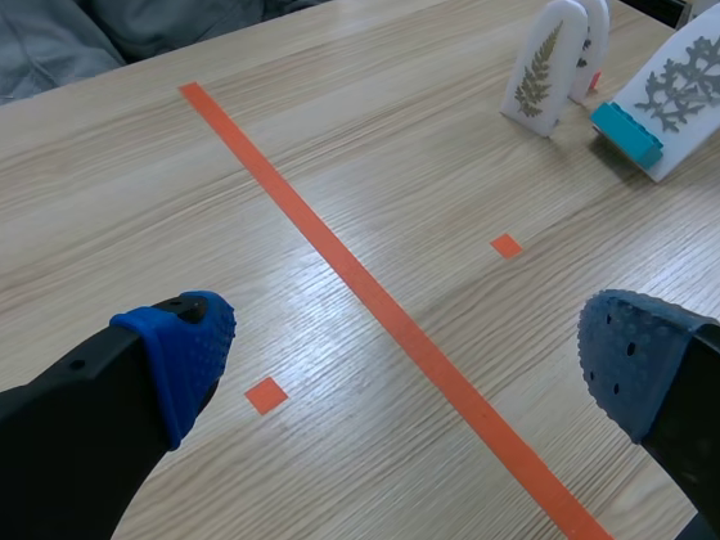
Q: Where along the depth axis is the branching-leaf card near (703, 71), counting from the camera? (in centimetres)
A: 42.5 centimetres
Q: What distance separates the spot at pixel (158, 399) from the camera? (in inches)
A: 3.7 inches
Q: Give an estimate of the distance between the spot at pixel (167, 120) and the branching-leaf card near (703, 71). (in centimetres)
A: 47.3 centimetres
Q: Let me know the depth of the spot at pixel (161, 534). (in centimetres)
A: 26.7 centimetres
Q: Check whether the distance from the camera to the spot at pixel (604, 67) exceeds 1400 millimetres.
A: no
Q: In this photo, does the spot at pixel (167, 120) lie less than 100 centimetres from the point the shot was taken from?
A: yes
